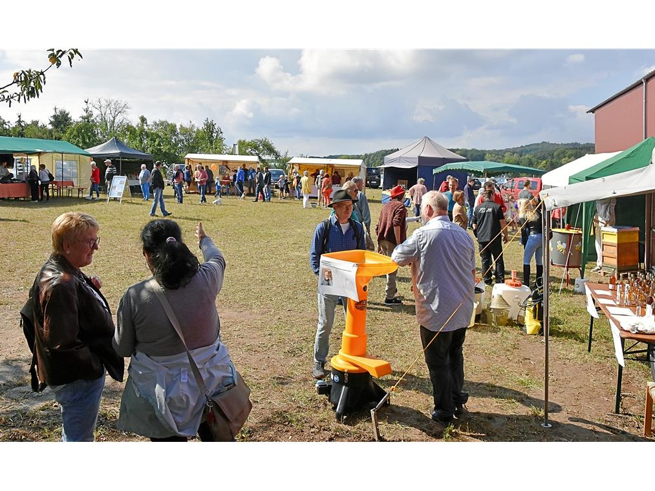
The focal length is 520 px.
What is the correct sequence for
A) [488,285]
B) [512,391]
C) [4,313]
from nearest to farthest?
[512,391] < [4,313] < [488,285]

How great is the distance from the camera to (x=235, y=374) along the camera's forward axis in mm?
2804

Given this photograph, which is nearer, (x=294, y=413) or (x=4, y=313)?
(x=294, y=413)

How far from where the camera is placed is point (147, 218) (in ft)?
52.1

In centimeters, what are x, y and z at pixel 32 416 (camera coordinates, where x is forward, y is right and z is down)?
(388, -220, 127)

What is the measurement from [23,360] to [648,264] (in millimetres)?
8252

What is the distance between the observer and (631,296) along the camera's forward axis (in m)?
4.89

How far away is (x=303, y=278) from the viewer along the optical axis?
8965 mm

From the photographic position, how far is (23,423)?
3767 millimetres

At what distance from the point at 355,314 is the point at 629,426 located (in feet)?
7.54

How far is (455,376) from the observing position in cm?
405

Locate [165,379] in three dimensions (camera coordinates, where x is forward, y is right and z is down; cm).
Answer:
(248, -77, 64)

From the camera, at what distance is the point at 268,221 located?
17.2 m

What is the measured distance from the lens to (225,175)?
2873 centimetres

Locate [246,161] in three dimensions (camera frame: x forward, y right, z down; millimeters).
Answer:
(30781, -4835, -5011)

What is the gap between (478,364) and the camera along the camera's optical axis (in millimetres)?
5279

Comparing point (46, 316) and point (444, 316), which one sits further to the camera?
point (444, 316)

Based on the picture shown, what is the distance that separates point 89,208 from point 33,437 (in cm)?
1583

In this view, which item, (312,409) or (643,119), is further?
(643,119)

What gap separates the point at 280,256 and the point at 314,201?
45.8 feet

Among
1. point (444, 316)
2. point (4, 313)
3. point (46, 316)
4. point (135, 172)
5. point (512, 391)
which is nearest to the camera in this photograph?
point (46, 316)

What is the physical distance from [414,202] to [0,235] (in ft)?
39.5

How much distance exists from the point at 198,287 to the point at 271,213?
1737 centimetres
